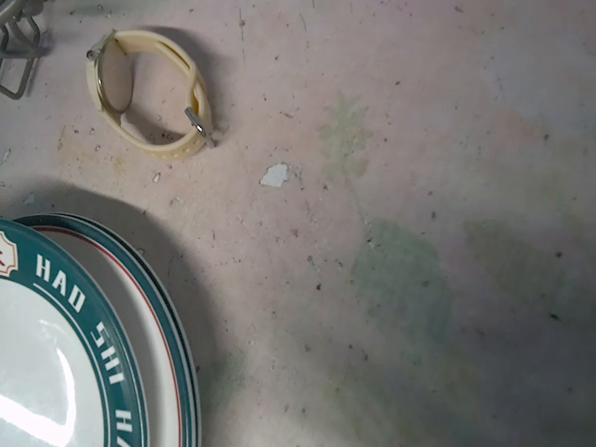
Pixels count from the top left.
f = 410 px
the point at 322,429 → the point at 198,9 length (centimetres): 19
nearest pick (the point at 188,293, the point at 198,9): point at 188,293
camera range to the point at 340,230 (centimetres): 17
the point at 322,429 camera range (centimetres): 16
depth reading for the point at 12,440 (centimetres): 16
